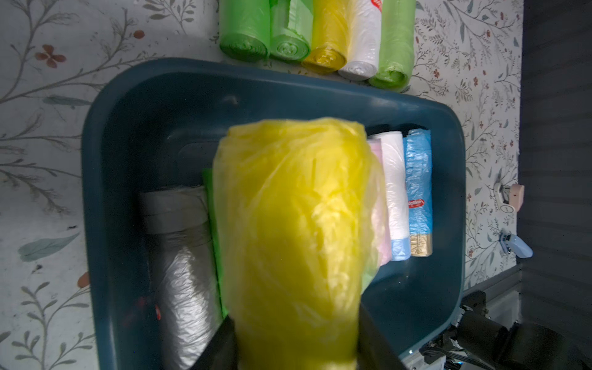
- Distance between the point at 510,56 and the point at 390,195 please
Use inches. Use a full sentence.
- The estimated distance from the point at 390,195 to the point at 510,56 is 20.2 inches.
- How far from the camera would you say the point at 424,145 is (inches)? Use a full sentence.
- Measured from the camera, the point at 424,145 is 9.9 inches away.
- Verify: the point at 500,289 has smaller depth from the camera than the point at 390,195.
- no
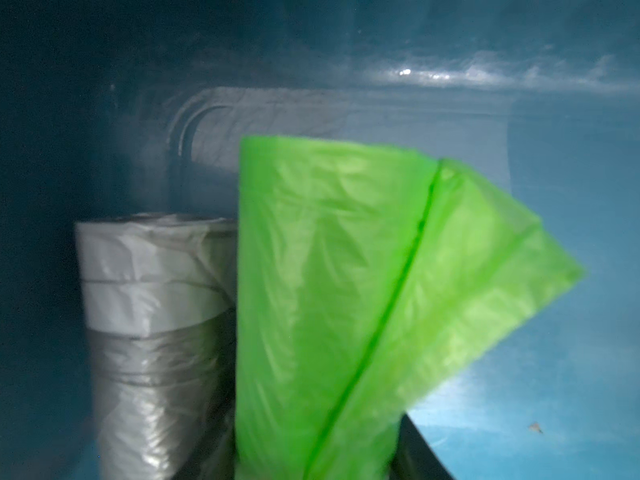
- Distance between the point at 210,113 and the point at 71,336 please
Use inches. Use a full sentence.
- The estimated distance from the point at 71,336 to the point at 210,113 is 3.3 inches.
- How far from the camera would you say the point at 71,336 is (inches)? Use a full sentence.
- Measured from the camera, the point at 71,336 is 3.3 inches away.
- Verify: the point at 14,281 has smaller depth from the camera than the point at 557,59.
- yes
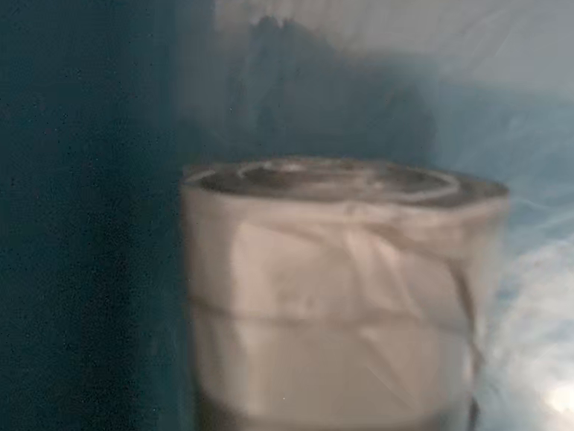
- Distance between the point at 490,411 and the point at 496,156 please
Use inches. Use a full sentence.
- The estimated distance from the point at 496,156 to the point at 490,411 is 1.8 inches.
- How far from the camera would you say the point at 563,121 is (inches)? Use a full sentence.
- Measured from the camera, the point at 563,121 is 3.3 inches away.
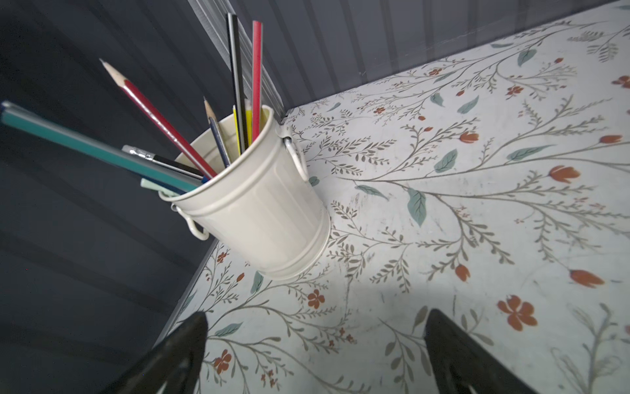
- Distance between the point at 67,368 and the point at 305,225 please
Use inches. Use a full sentence.
- The estimated distance from the point at 305,225 to the point at 67,368 is 11.7 inches.
- How far from the camera would you say the point at 535,257 is (inches)? Use a full sentence.
- Measured from the camera, the point at 535,257 is 5.4 inches away.
